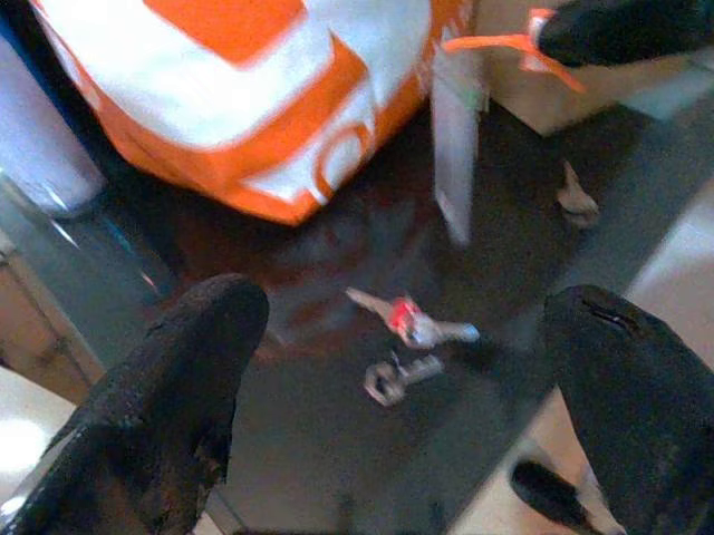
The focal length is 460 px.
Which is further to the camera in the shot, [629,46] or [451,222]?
[451,222]

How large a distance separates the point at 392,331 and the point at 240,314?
20.6 cm

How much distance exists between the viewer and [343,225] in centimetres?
33.8

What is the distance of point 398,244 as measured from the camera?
0.325m

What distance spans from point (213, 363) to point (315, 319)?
222 millimetres

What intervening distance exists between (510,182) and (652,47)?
185 millimetres

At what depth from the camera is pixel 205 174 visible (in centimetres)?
29.0

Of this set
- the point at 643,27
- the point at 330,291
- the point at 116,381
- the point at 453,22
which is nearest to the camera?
the point at 116,381

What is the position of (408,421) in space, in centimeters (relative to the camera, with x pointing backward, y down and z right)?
(-26.0, 8.4, 2.7)

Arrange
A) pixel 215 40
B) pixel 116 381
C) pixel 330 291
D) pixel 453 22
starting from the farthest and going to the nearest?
pixel 453 22 → pixel 330 291 → pixel 215 40 → pixel 116 381

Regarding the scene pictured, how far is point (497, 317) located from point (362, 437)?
112mm

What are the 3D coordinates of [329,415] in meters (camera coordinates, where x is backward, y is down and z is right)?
(-0.264, 0.082, -0.018)

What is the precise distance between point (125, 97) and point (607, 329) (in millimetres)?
260

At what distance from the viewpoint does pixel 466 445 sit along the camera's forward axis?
0.253 m

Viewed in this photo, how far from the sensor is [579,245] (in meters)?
0.316

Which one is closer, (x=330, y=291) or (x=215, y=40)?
(x=215, y=40)

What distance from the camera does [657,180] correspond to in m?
0.346

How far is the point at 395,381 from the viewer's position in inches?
10.66

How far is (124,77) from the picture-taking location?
235 mm

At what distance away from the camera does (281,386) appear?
27.5 cm

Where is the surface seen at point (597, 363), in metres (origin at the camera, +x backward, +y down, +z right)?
(-0.081, 0.016, 0.042)

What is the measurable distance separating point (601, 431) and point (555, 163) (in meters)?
0.323
